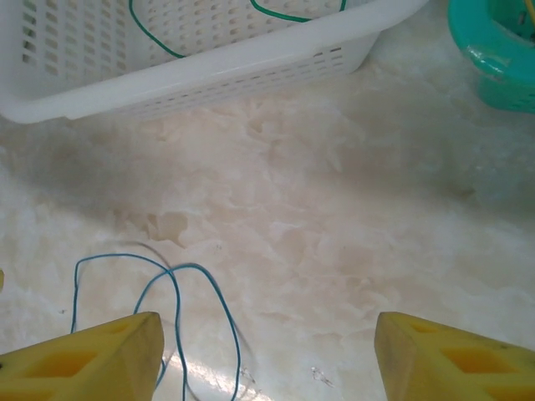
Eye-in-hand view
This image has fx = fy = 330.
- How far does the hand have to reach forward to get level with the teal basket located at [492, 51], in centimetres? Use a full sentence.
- The fingertips would come level with the teal basket located at [492, 51] after a forward move of 6.3 cm.
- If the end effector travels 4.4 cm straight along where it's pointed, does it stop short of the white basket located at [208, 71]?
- yep
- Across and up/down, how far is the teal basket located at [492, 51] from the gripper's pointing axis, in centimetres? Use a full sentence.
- The sideways and vertical offset from the gripper's axis to the teal basket located at [492, 51] is 8.3 cm right and 7.1 cm up.
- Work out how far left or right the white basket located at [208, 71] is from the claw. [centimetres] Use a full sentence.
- Taken left-right from the claw, the white basket located at [208, 71] is located 2.8 cm left.
